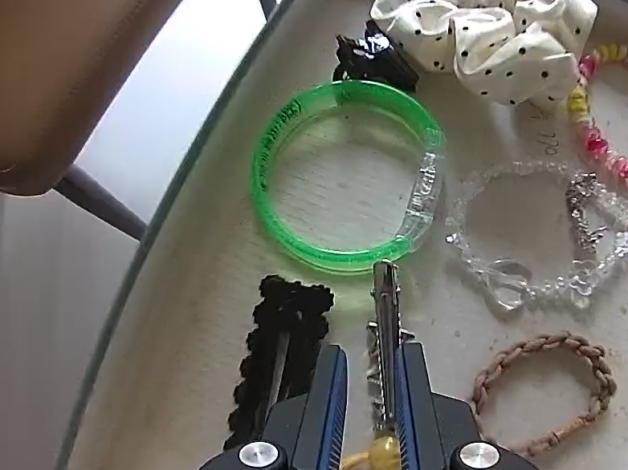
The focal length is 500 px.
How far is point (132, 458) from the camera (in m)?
0.17
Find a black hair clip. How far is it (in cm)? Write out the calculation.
Location: (369, 58)
Edges: (337, 48), (408, 60)
Size in pixels = √((408 − 337)² + (60 − 48)²) = 72 px
Actual size ≈ 3.0 cm
Depth = focal length × actual size / size in pixels = 500 × 3.0 / 72 = 20.8 cm
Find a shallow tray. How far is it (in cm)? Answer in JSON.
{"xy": [156, 403], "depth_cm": 17.3}
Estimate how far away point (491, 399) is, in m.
0.18
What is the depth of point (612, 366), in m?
0.18
